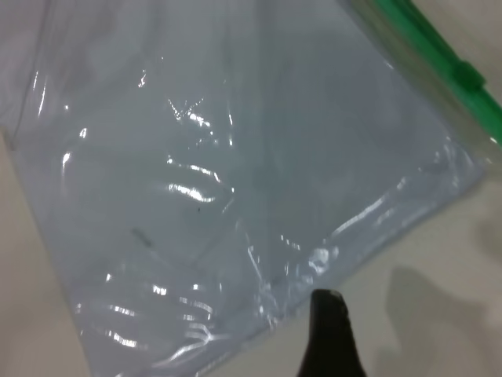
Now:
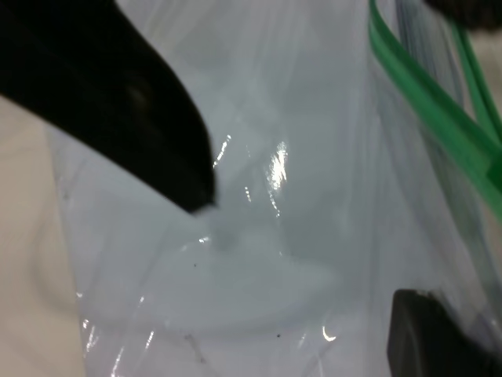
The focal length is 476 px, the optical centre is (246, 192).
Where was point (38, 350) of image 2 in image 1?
[54, 342]
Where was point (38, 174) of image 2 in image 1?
out of view
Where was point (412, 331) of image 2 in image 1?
on the gripper
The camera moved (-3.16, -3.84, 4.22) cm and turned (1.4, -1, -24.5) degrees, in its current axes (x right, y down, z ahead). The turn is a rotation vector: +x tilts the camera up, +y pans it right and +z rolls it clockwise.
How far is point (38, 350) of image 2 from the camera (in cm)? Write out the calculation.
In image 1: (54, 342)
Lens distortion: small
With the camera's turn undone = (54, 342) rotated by (-1.4, 1, 24.5) degrees = (15, 262)
Shift in y = 262 - 350 = -88 px
Pixels from centre = 262 - 192 = 70 px
Depth = (focal length * move down - pixels from centre * move ahead) / shift = (476 * (-3.84) - 70 * 4.22) / (-88) = (-1827.84 - 295.4) / (-88) = -2123.24 / (-88) = 24.1 cm
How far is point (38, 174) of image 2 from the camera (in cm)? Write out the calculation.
In image 1: out of view, so can't triangulate
Depth by eye ≈ 27.7 cm
